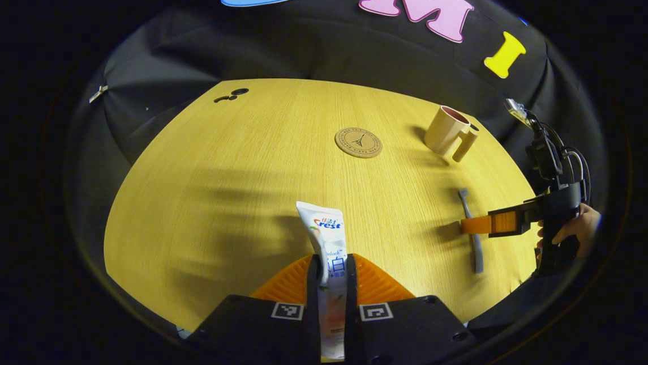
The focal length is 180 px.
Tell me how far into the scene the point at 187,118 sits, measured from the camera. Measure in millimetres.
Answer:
335mm.
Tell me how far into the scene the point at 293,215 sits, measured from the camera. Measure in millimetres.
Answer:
226mm.
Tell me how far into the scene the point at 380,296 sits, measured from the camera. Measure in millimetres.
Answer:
77mm.
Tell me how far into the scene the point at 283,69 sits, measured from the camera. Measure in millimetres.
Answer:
464mm.
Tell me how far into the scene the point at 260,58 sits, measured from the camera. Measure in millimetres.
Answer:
405mm.
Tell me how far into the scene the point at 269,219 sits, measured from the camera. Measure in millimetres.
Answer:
218mm.
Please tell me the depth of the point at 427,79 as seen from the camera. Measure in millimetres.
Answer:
452mm.
